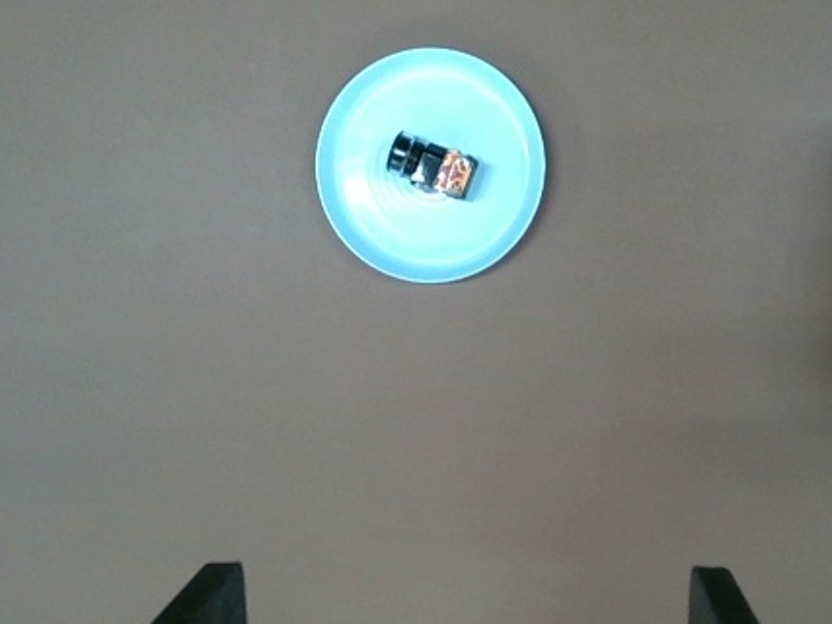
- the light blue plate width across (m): 0.19
